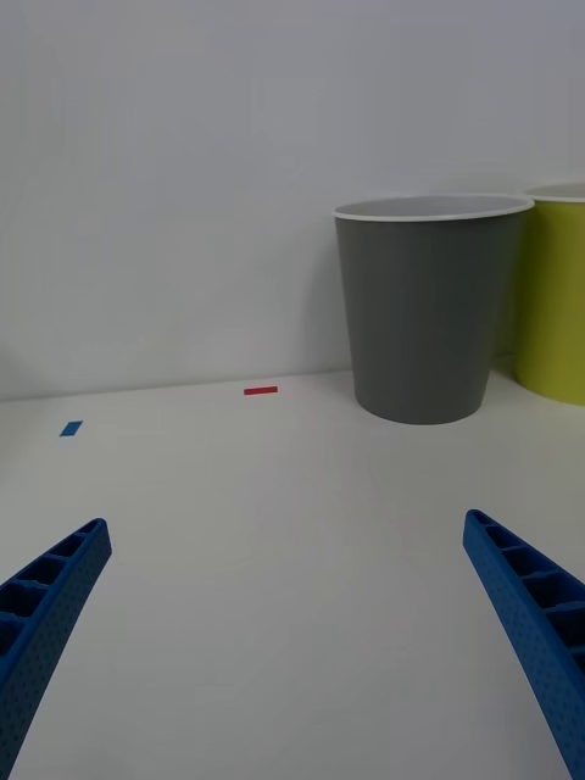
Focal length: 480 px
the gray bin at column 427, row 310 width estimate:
168 mm.
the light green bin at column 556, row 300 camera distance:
526 mm.
